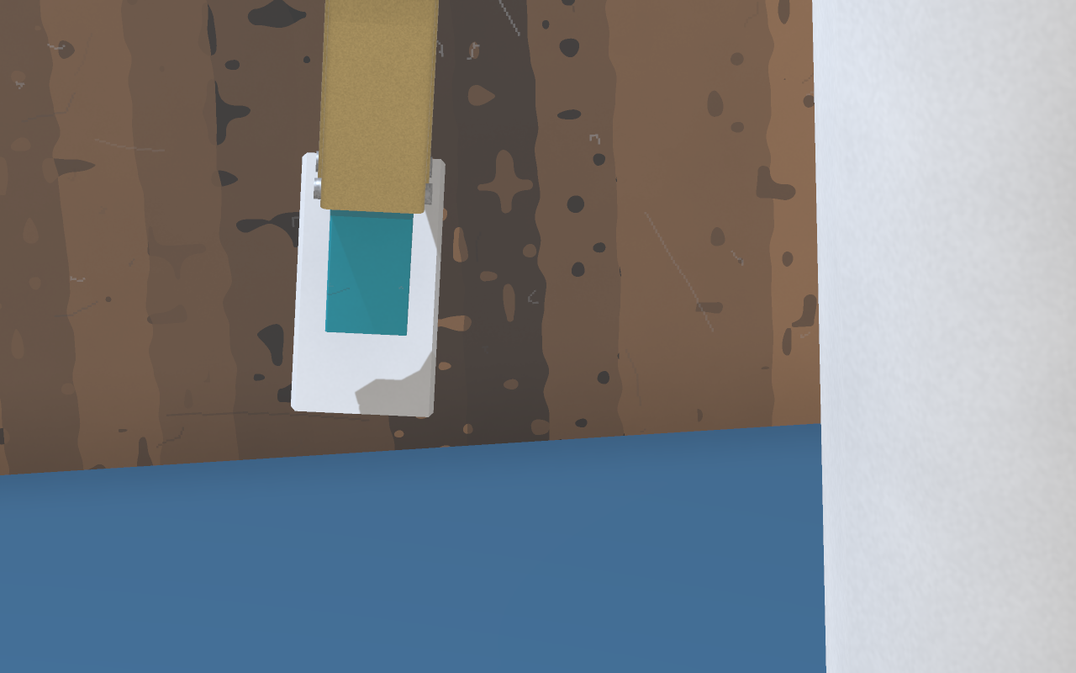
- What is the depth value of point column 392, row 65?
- 0.729 m
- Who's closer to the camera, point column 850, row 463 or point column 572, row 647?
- point column 850, row 463
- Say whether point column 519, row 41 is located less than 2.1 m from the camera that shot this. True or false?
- true
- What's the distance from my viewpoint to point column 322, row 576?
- 1.197 m
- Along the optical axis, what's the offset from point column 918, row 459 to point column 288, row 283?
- 0.940 m
